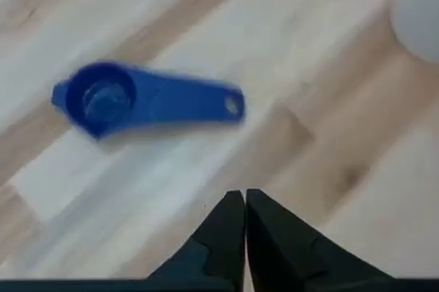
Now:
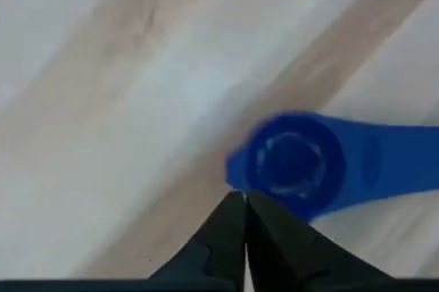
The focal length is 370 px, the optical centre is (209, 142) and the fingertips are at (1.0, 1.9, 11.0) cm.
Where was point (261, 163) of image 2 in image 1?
[84, 97]
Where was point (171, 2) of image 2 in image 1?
[49, 2]
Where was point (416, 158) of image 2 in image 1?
[189, 98]
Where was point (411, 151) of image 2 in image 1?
[185, 93]
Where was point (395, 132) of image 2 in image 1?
[175, 83]
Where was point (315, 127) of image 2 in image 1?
[120, 73]
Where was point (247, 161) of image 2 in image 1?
[67, 91]
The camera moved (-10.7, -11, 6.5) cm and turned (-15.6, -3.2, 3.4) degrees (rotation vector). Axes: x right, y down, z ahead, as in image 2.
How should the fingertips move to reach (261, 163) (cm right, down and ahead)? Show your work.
In image 1: (84, 97)
Lens distortion: small
Without the rotation = (84, 97) rotated by (15.6, 3.2, -3.4) degrees = (93, -2)
Parallax in x = 93 - 261 = -168 px
Pixels from centre = 93 - 209 = -116 px
Depth = (focal length · move right - pixels from centre · move ahead) / parallax = (370 · (-10.7) - (-116) · 6.5) / (-168) = (-3959 - (-754)) / (-168) = -3205 / (-168) = 19.1 cm
Right of the camera = (x - centre x) · depth / focal length = (261 - 209) · 19.1 / 370 = 2.7 cm
Down from the camera = (y - centre y) · depth / focal length = (163 - 142) · 19.1 / 370 = 1.1 cm
Offset = (right, down, depth) - fingertips = (2.7, 1.1, 19.1) - (1.0, 1.9, 11.0) = (1.7, -0.8, 8.1) cm
Between the fingers? no
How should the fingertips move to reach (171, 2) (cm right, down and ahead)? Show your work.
In image 1: (49, 2)
Lens distortion: small
Without the rotation = (49, 2) rotated by (15.6, 3.2, -3.4) degrees = (39, -113)
Parallax in x = 39 - 171 = -132 px
Pixels from centre = 39 - 209 = -170 px
Depth = (focal length · move right - pixels from centre · move ahead) / parallax = (370 · (-10.7) - (-170) · 6.5) / (-132) = (-3959 - (-1105)) / (-132) = -2854 / (-132) = 21.6 cm
Right of the camera = (x - centre x) · depth / focal length = (171 - 209) · 21.6 / 370 = -2.2 cm
Down from the camera = (y - centre y) · depth / focal length = (2 - 142) · 21.6 / 370 = -8.2 cm
Offset = (right, down, depth) - fingertips = (-2.2, -8.2, 21.6) - (1.0, 1.9, 11.0) = (-3.2, -10.1, 10.6) cm
Between the fingers? no
